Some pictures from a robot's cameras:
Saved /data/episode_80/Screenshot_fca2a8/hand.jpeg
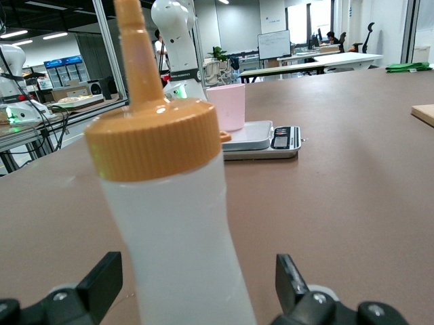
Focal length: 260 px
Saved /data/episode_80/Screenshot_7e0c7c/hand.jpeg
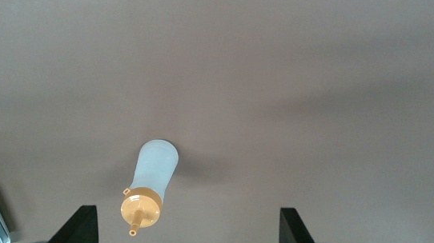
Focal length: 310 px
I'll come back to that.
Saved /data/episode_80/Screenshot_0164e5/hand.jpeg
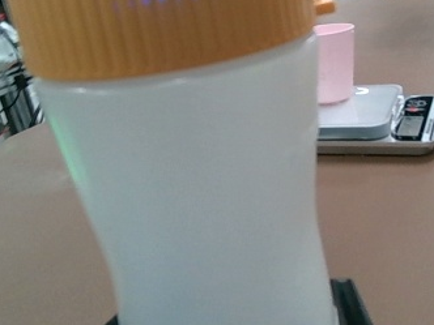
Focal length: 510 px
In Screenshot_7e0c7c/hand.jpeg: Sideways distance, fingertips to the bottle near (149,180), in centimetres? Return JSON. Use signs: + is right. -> {"right_cm": -7.5}
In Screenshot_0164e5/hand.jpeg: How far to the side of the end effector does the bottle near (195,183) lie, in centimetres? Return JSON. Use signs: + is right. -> {"right_cm": -0.4}
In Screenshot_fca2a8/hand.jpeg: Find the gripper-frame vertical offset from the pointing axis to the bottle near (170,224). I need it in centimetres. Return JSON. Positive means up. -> {"up_cm": 4.5}
